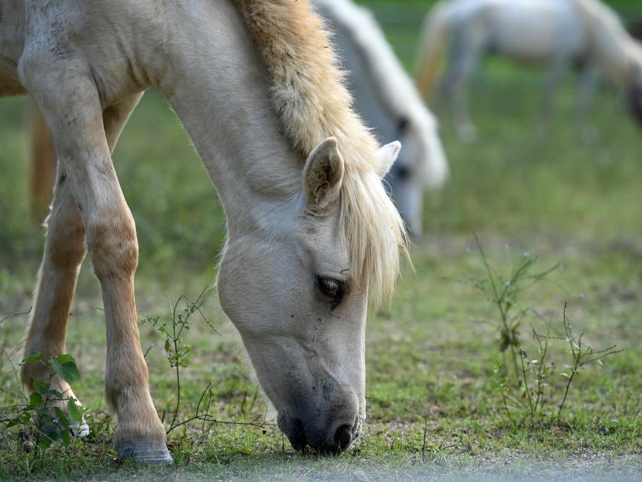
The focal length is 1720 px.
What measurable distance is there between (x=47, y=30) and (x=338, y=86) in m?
1.03

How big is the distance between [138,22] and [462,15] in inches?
908

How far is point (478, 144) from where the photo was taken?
25341 mm

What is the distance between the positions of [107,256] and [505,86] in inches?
1179

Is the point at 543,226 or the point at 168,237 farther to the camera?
the point at 543,226

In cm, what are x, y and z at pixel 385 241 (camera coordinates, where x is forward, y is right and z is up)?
(565, 21, 0)

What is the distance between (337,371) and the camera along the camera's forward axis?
5570 mm

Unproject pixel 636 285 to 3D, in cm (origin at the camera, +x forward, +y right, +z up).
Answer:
(1170, 214, -30)

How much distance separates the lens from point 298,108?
583cm

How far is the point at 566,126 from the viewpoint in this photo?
2972 cm

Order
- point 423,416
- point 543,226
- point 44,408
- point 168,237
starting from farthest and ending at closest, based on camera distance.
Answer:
point 543,226 → point 168,237 → point 423,416 → point 44,408

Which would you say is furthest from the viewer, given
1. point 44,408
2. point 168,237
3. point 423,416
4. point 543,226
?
point 543,226

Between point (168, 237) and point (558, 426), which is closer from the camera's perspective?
point (558, 426)

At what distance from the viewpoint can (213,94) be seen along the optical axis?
600 cm

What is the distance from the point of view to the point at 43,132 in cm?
1387

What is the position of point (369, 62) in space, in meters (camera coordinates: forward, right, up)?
(14.20, 0.40, 1.47)

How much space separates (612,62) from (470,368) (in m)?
21.2

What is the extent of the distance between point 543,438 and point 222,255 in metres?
1.43

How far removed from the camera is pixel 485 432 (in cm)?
663

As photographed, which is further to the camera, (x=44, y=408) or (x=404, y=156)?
(x=404, y=156)

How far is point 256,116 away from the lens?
19.5 feet

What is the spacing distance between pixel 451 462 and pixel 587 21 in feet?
77.5

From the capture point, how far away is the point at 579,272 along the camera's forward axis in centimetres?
1255
